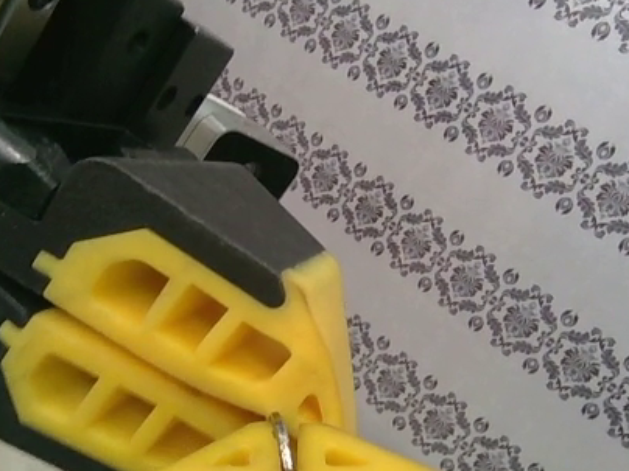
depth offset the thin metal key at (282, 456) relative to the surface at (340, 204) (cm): -57
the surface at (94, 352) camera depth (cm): 10
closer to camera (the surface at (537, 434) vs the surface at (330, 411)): surface at (330, 411)
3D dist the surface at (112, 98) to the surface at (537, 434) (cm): 55
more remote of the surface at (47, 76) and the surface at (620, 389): surface at (620, 389)
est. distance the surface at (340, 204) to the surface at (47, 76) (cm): 54
